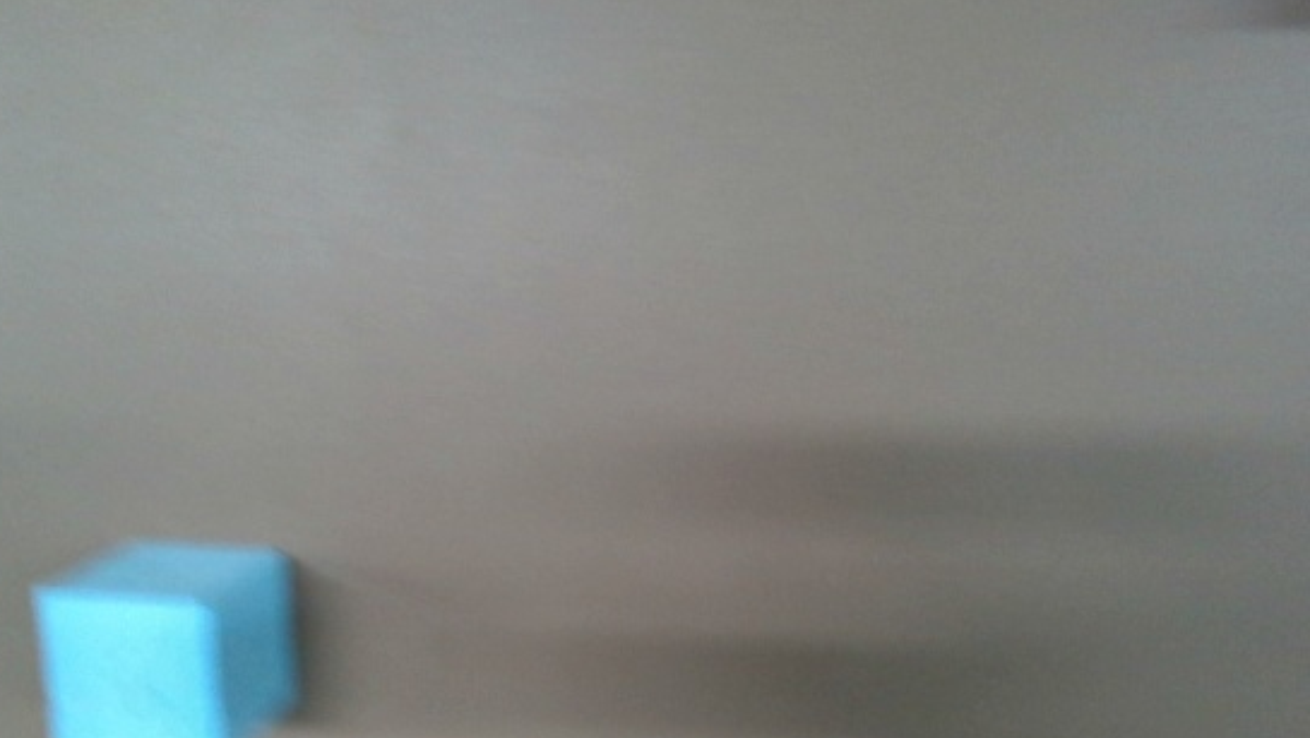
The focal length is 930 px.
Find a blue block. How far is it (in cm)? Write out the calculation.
Location: (164, 635)
Endpoints: (42, 656), (294, 656)
Size in the image = 294 - 42 = 252 px
Actual size ≈ 8.6 cm
Distance = focal length * actual size / size in the image = 930 * 8.6 / 252 = 31.7 cm
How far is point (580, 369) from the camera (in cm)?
32.6
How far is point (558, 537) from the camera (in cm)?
33.9
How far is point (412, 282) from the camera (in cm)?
32.7
